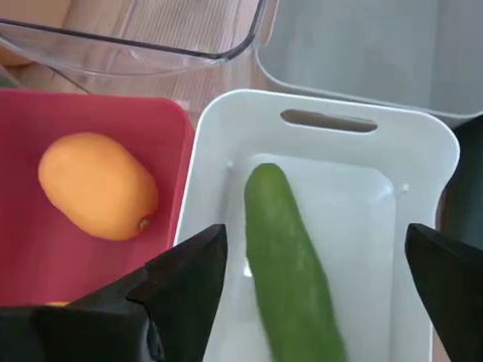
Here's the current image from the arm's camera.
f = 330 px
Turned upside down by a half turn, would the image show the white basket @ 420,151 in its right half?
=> No.
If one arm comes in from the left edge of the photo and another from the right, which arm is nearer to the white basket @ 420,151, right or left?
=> Right.
